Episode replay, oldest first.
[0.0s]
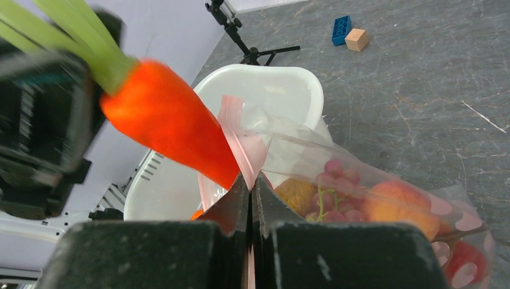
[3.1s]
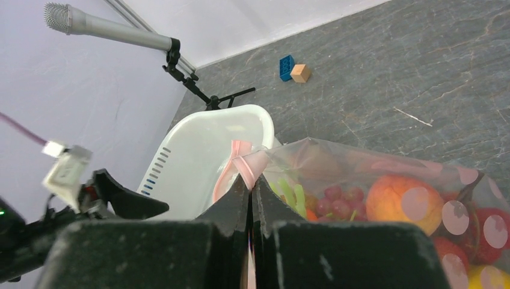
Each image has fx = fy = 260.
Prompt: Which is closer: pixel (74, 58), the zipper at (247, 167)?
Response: The zipper at (247, 167).

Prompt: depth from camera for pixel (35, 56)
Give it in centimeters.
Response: 68.5 cm.

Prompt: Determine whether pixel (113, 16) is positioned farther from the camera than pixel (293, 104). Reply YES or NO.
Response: YES.

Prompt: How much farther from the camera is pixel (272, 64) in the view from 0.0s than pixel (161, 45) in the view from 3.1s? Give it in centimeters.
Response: 11.1 cm.

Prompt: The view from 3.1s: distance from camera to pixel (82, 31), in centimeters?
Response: 44.6 cm.

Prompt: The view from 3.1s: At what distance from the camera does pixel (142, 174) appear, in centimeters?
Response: 89.7 cm.

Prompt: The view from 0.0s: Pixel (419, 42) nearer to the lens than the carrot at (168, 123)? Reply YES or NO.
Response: NO.

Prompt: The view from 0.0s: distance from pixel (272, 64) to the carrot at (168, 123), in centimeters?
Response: 57.1 cm.

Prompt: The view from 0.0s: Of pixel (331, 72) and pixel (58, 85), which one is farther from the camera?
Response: Pixel (331, 72).

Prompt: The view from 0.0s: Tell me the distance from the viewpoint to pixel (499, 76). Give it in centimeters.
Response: 36.4 cm.

